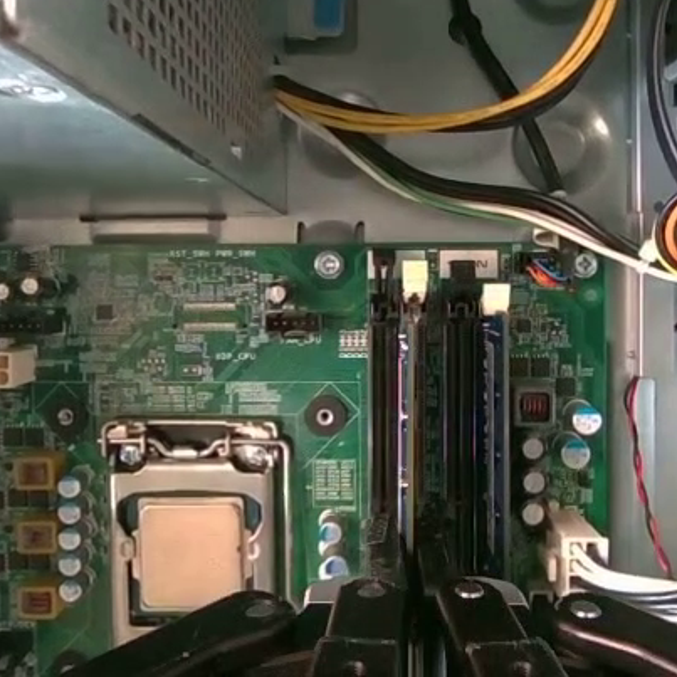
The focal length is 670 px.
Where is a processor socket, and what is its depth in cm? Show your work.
Pixel: (190, 550)
Opposite edges: (111, 532), (285, 523)
Apparent size = sqrt((285 - 111)^2 + (532 - 523)^2) = 174 px
True size ≈ 4.9 cm
Depth = focal length * true size / apparent size = 670 * 4.9 / 174 = 18.9 cm
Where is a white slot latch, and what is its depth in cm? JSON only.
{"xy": [412, 278], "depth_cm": 17.3}
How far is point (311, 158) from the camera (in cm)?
19.8
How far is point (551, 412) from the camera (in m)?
0.18
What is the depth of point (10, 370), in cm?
18.0
